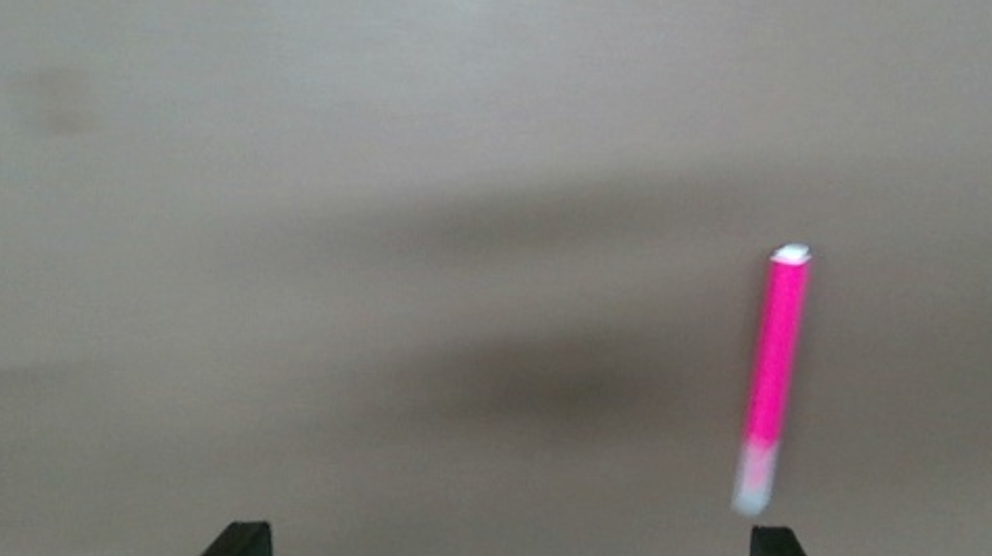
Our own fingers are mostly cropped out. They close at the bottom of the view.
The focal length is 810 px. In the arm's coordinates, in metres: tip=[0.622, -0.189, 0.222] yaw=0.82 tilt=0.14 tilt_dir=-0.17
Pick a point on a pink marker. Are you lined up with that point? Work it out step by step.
Pink marker: at (782, 307)
Going straight down, the gripper lands at: (507, 279)
Error right in the picture ≈ 0.129 m
Error up in the picture ≈ -0.016 m
Picture right, in the arm's axes = (cos(yaw), sin(yaw)) = (cos(0.82), sin(0.82)) = (0.682, 0.731)
Picture up, in the arm's axes = (-sin(yaw), cos(yaw)) = (-0.731, 0.682)
Move = error right * picture right + error up * picture up = 0.129 * (0.682, 0.731) + (-0.016) * (-0.731, 0.682) = (0.100, 0.083) m
New position = tip + move = (0.622, -0.189) + (0.100, 0.083) = (0.722, -0.106) m
Distance to move = sqrt(0.100^2 + 0.083^2) = 0.130 m
Lined up (within 0.02 m)? 0.130 >= 0.02, so no
